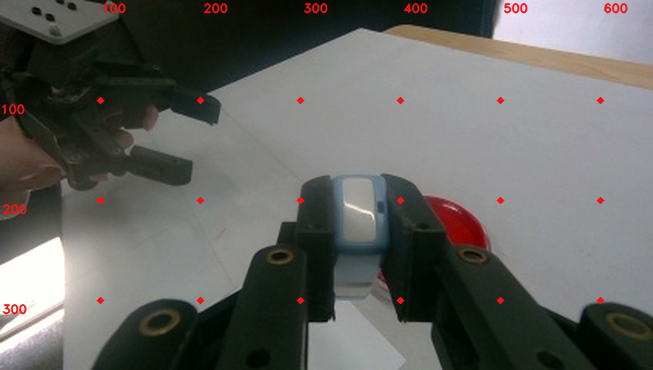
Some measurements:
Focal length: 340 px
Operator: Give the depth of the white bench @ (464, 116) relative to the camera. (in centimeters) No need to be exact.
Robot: 33
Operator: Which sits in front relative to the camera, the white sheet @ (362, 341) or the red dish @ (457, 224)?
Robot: white sheet
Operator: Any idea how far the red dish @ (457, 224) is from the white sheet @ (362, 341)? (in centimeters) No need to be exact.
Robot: 9
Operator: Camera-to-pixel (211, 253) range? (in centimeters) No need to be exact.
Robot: 25
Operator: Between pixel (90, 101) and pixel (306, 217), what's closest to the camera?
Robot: pixel (306, 217)
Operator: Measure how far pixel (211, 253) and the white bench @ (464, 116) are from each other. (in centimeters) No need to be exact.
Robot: 26
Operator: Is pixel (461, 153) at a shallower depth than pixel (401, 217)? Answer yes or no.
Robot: No
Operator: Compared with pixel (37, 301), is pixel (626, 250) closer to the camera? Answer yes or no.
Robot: Yes
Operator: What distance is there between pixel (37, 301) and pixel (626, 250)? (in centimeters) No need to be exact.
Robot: 149
